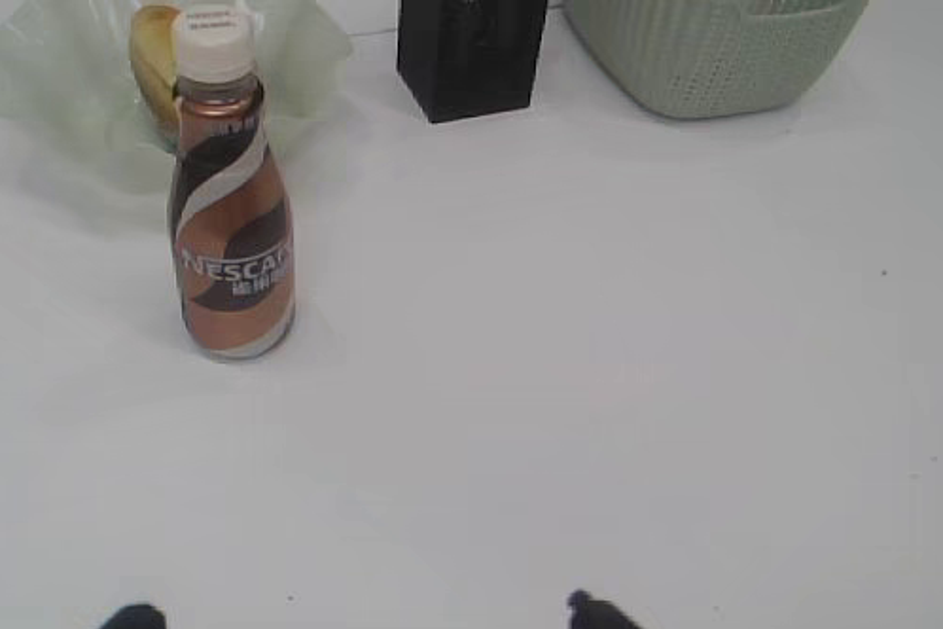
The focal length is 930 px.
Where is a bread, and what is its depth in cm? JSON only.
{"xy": [150, 46], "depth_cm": 54.5}
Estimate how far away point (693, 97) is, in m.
0.596
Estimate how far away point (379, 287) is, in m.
0.513
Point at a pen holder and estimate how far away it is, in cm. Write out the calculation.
Location: (466, 52)
Edges: (398, 61), (536, 61)
Size in pixels = 536 - 398 = 138 px
True size: about 9.3 cm
Distance from the camera = focal length * true size / size in pixels = 930 * 9.3 / 138 = 62.7 cm
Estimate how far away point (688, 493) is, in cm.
43.1
